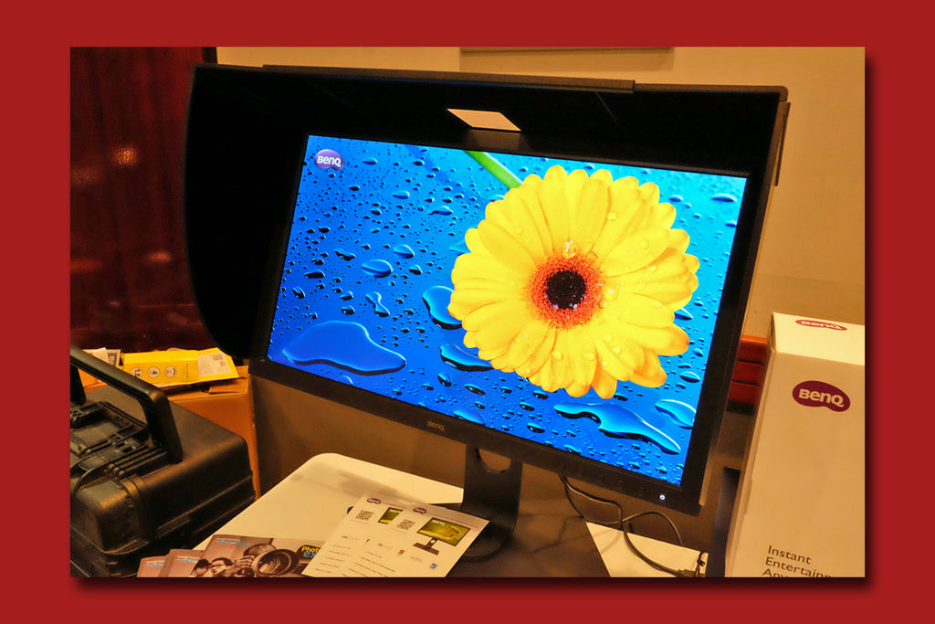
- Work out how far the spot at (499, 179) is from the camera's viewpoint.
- 706mm
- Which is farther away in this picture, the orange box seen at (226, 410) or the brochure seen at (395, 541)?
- the orange box
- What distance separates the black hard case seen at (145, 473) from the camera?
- 797mm
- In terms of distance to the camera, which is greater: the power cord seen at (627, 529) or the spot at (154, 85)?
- the spot at (154, 85)
